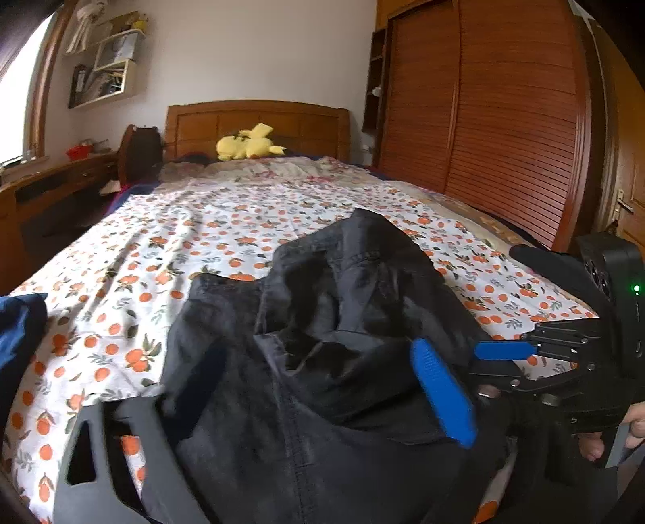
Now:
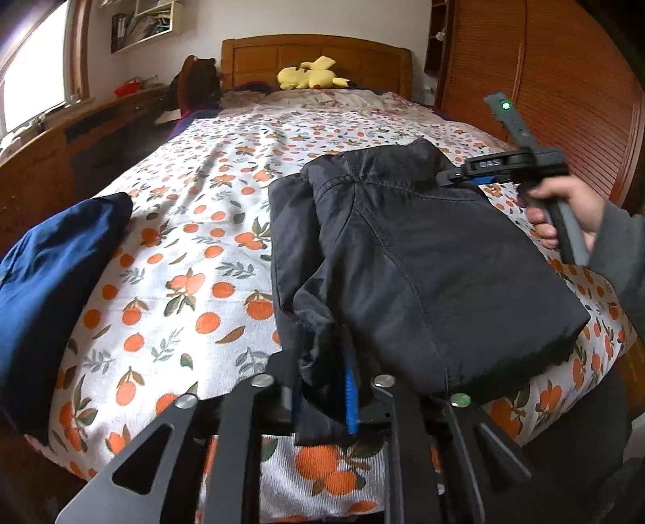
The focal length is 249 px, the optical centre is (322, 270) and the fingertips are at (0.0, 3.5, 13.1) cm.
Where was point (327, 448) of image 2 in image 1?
out of view
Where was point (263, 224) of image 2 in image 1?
[151, 341]
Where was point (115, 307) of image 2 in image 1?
[32, 415]
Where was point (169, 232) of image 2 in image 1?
[74, 341]
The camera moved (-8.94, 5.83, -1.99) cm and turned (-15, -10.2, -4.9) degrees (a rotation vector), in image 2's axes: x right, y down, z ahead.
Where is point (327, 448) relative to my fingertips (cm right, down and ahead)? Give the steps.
In image 1: out of view, so can't triangulate
Estimated depth ≈ 11.7 cm
Right of the camera ≈ 0.3 cm
Down from the camera ≈ 10.2 cm
Offset = (right, down, depth) - fingertips = (0.3, 10.2, 11.7) - (0.0, 3.5, 13.1) = (0.3, 6.7, -1.4) cm
Between the fingers? no
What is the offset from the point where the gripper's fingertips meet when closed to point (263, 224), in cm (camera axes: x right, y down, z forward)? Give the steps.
In image 1: (151, 341)
Lens distortion: too large to triangulate
Estimated depth ≈ 30.0 cm
Right of the camera ≈ -7.3 cm
Down from the camera ≈ -5.7 cm
Offset = (right, down, depth) - fingertips = (-7.3, -5.7, 30.0) - (0.0, 3.5, 13.1) = (-7.3, -9.2, 16.9) cm
Between the fingers? no
